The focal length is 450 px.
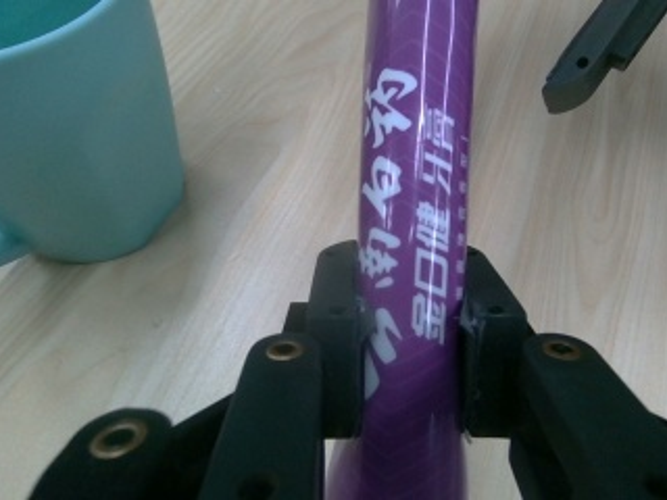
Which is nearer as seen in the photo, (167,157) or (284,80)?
(167,157)

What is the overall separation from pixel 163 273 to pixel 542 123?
0.702ft

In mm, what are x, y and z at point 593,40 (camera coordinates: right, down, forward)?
(71, -57, 119)

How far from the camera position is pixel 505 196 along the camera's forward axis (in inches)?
8.70

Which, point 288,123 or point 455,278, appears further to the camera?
point 288,123

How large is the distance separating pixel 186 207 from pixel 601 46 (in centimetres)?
16.5

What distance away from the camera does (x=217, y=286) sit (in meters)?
0.18

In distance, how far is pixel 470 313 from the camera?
0.07 m

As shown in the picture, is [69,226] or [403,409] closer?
[403,409]

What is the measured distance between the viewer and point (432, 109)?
7.5 cm

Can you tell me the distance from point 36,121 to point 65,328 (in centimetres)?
8.5

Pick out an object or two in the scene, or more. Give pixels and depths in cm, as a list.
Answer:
- mug [40, 126]: 12.0 cm

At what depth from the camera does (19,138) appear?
120mm

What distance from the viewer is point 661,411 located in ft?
0.57

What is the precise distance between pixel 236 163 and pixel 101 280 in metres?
0.08

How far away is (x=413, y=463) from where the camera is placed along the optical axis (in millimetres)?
76

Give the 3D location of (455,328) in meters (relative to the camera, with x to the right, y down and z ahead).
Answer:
(0.021, 0.013, 0.077)

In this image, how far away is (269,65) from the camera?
0.824 feet
